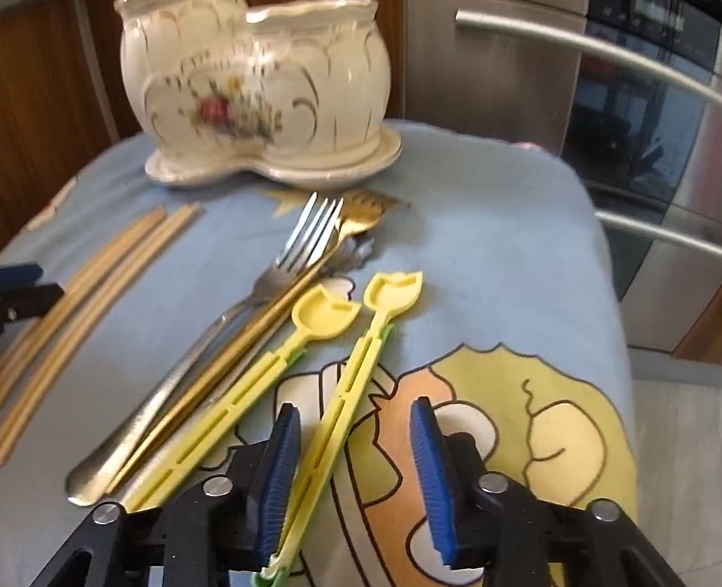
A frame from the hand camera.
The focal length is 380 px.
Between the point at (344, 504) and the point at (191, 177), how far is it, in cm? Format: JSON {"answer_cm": 21.1}
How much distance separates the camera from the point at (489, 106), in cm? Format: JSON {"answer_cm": 39.9}
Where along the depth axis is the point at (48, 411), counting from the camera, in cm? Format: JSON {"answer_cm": 12.5}
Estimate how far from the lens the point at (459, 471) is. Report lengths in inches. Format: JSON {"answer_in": 3.3}
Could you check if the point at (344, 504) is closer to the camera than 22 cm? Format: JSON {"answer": true}
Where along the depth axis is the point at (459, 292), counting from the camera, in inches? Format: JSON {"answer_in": 6.7}
